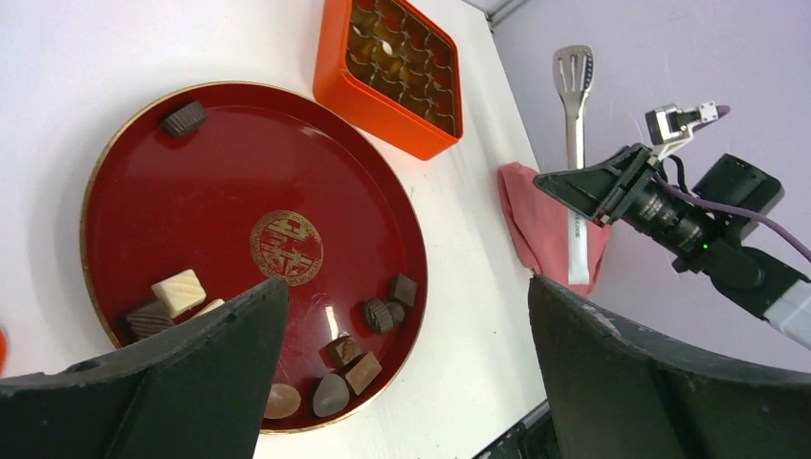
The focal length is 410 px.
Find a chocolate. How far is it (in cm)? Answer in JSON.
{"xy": [364, 372], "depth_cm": 36.2}
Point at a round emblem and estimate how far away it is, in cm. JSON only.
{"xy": [285, 238], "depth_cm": 36.9}
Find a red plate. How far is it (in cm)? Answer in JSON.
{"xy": [254, 200], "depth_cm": 36.0}
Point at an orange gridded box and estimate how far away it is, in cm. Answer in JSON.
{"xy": [386, 66], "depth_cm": 50.1}
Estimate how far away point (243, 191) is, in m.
0.355
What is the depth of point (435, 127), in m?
0.489
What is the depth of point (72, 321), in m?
0.254
